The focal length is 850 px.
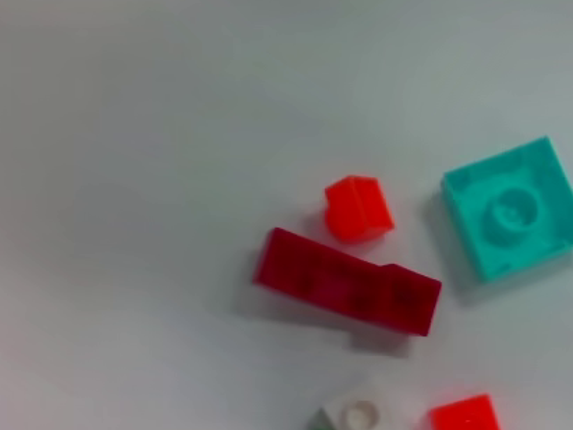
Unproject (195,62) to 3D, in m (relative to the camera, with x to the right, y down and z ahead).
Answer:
(-0.027, -0.045, 0.252)

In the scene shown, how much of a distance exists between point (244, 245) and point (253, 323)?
0.022m

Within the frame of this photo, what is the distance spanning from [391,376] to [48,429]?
91mm

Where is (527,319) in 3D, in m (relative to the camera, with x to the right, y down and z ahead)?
(0.067, 0.029, 0.232)

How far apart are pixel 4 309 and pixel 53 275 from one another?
0.050 ft

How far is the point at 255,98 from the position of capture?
249 millimetres

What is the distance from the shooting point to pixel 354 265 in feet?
0.749

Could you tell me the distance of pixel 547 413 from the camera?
226mm

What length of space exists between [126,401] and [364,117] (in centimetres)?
10.3

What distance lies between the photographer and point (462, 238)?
0.235 meters

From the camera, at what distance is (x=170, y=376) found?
231 mm

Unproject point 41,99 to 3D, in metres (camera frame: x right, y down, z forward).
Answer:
(-0.071, -0.033, 0.251)

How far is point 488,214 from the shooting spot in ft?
0.755

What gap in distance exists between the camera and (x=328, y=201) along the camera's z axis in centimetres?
23.0

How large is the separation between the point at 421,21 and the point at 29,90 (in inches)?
4.59

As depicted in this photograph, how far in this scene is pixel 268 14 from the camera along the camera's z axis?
25.5cm

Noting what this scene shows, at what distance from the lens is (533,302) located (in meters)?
0.233

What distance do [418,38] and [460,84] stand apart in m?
0.019
